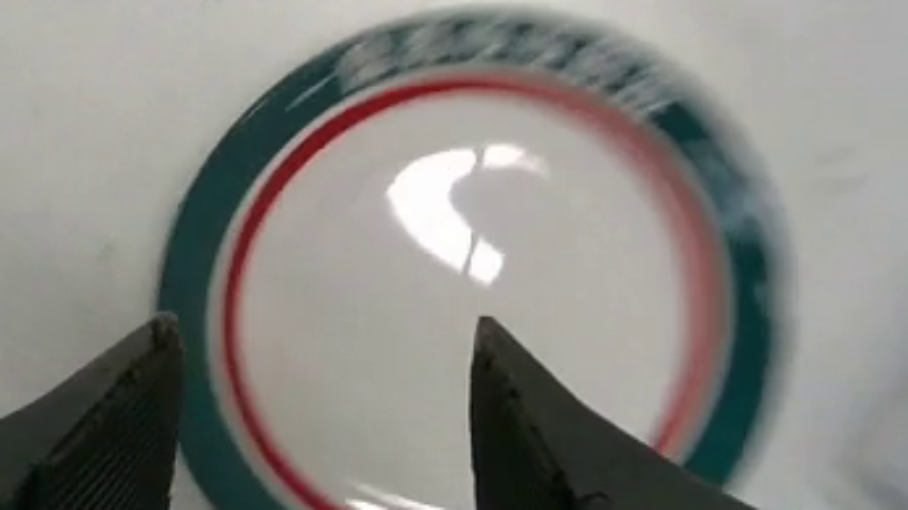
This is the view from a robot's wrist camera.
You're trying to reach the plate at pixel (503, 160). Move left or right? Answer in a sentence.
Answer:
Pretty sure it's right.
Tell me whether the jaws would still fall short of the plate once pushed 0.31 m along their axis.
Answer:
no
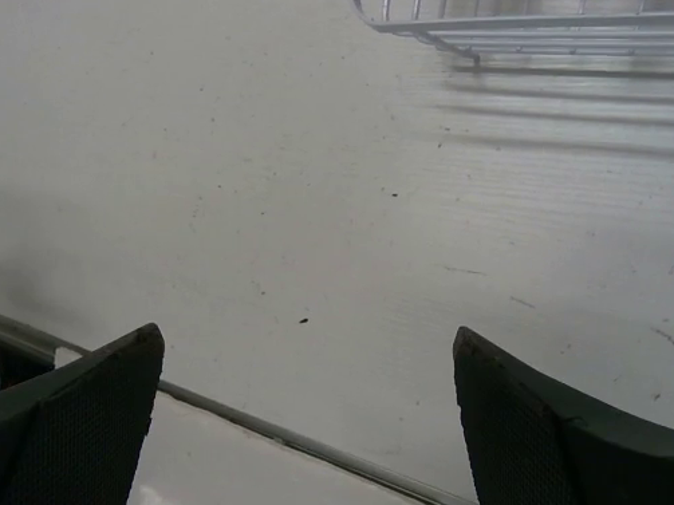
You're trying to reach the dish rack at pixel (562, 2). Move left or right? Answer in a sentence.
Answer:
Pretty sure it's right.
Tell me whether the jaws would still fall short of the dish rack once pushed 0.5 m along their axis.
Answer:
no
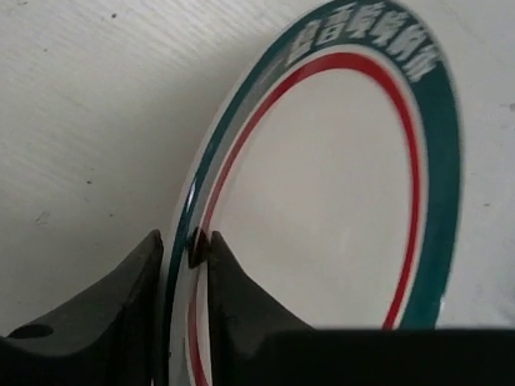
You're trying to reach the plate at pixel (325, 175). Move left or right? Answer in a sentence.
Answer:
Pretty sure it's right.
Tell me whether the jaws would still fall short of the plate once pushed 0.09 m along their axis.
Answer:
no
